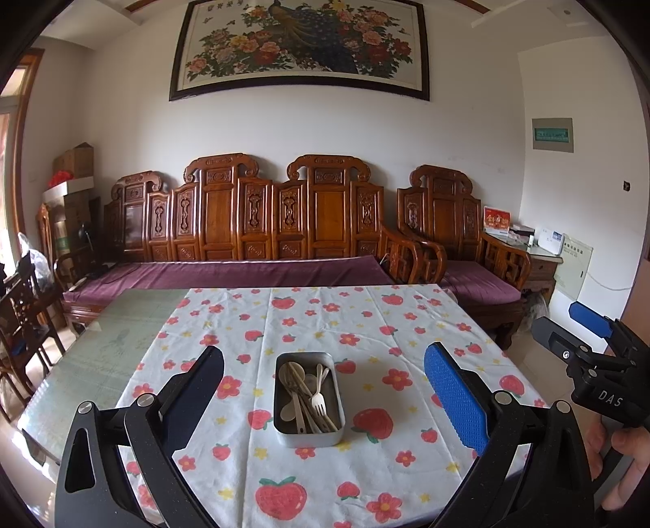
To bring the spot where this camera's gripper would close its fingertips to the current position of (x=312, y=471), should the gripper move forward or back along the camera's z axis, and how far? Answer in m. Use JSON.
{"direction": "forward", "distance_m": 0.190}

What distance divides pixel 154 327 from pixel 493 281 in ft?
5.479

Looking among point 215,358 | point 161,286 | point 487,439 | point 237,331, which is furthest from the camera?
point 161,286

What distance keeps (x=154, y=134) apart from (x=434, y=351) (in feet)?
6.558

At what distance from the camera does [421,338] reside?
0.662 meters

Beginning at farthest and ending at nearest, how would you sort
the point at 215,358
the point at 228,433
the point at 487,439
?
the point at 228,433 → the point at 215,358 → the point at 487,439

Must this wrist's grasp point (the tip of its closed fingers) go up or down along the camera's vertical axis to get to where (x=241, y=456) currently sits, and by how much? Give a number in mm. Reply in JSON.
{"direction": "down", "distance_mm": 278}

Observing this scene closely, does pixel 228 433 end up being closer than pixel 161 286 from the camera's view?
Yes

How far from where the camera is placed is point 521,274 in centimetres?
122.6

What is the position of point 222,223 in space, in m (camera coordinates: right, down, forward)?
(-0.650, -0.332, 1.466)

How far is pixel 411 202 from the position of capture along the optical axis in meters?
1.547

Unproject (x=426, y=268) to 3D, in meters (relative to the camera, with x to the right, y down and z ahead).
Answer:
(0.521, -0.040, 1.202)

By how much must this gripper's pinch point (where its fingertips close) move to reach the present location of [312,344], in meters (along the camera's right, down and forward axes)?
(-0.031, 0.143, 0.510)

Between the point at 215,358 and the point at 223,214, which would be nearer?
the point at 215,358

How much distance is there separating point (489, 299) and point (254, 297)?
112.9cm

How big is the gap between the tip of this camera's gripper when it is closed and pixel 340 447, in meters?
0.359

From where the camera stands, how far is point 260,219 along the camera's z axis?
1.484 meters

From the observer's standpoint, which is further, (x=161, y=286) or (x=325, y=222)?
(x=325, y=222)

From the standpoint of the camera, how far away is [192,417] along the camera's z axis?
0.249 ft

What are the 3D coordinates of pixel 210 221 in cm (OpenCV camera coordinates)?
(-73.2, -34.9, 145.7)

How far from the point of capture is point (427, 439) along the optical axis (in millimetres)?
369

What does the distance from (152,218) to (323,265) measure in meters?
1.245

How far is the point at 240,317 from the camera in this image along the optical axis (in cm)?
73.7

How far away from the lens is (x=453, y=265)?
1476 mm

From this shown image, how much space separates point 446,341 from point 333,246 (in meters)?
1.026

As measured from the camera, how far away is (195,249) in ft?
4.832

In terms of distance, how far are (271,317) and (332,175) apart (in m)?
1.060
